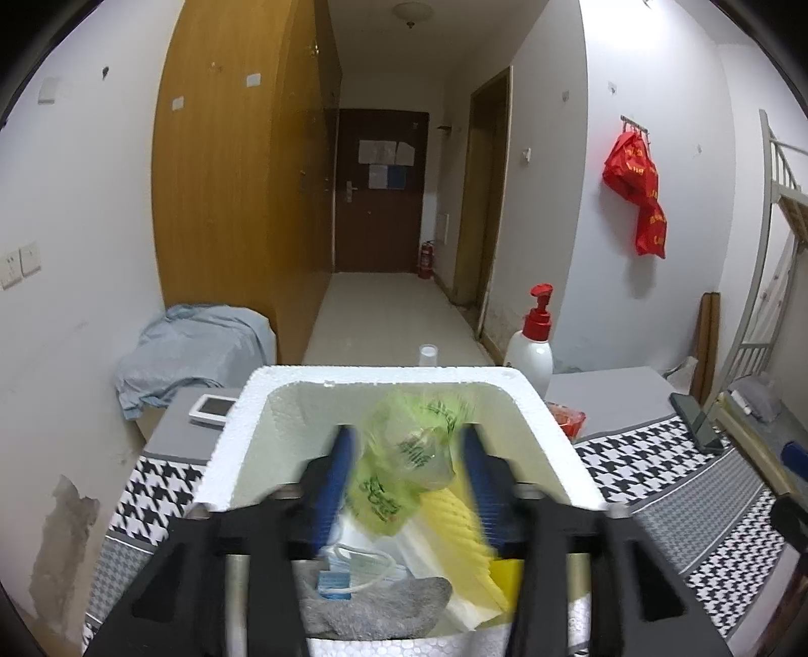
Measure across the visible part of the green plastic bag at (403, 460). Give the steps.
Physical span ≈ 3.3 cm
Opposite edges: (363, 448), (454, 476)
Apparent span = √((454 − 363)² + (476 − 448)²) = 95 px
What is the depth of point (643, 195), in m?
0.946
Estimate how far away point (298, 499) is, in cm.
7.1
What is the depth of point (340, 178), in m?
3.170
